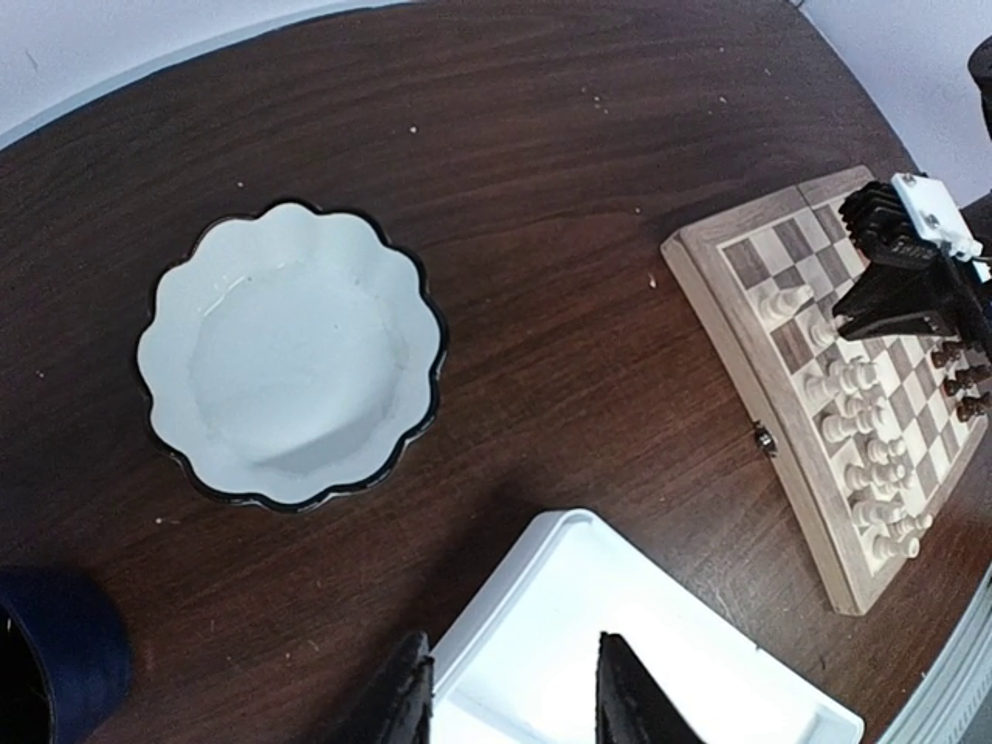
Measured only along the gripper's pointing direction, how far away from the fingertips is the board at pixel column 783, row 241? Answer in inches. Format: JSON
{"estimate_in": 10.9}
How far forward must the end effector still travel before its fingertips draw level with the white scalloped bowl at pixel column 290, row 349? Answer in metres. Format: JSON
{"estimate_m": 0.163}
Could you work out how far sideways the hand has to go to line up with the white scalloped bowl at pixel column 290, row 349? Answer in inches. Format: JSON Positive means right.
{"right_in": -4.3}
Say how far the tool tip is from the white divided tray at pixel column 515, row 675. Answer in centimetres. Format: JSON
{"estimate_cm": 16.8}
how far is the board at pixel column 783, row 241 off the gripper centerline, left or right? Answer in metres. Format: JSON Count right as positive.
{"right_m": 0.189}
